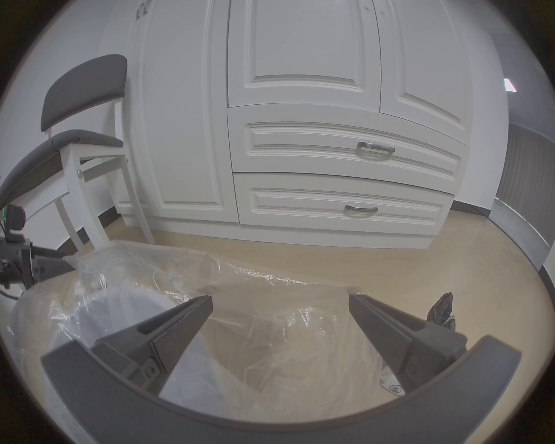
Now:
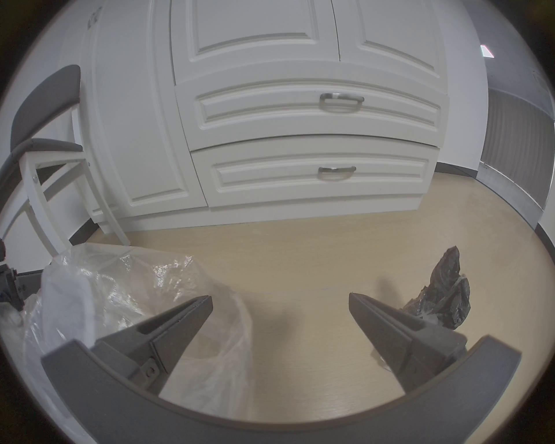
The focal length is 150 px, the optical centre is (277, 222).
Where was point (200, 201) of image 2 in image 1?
[232, 217]
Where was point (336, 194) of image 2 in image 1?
[357, 229]
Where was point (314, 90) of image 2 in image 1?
[353, 137]
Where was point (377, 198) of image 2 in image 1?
[392, 236]
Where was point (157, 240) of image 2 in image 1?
[183, 243]
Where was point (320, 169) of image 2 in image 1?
[346, 207]
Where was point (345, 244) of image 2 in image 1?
[359, 276]
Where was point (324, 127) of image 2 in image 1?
[356, 171]
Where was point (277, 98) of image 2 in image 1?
[320, 140]
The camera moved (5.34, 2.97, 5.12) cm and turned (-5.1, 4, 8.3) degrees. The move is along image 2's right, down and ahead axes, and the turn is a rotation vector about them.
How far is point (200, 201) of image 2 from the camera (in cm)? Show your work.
In image 1: (232, 217)
Lens distortion: too large to triangulate
Estimated depth ≈ 44.8 cm
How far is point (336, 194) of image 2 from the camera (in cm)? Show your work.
In image 1: (357, 229)
Lens distortion: too large to triangulate
Estimated depth ≈ 43.7 cm
